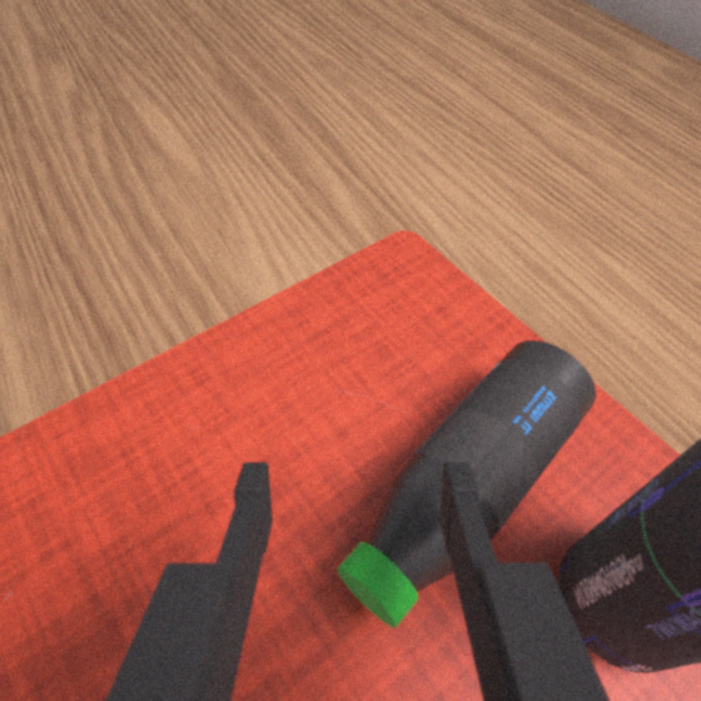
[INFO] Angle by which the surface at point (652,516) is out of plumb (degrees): 0
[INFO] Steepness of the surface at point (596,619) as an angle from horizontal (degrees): 90
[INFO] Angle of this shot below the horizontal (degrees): 54
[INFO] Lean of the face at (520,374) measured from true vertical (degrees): 68
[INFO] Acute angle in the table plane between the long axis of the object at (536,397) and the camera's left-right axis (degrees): 47
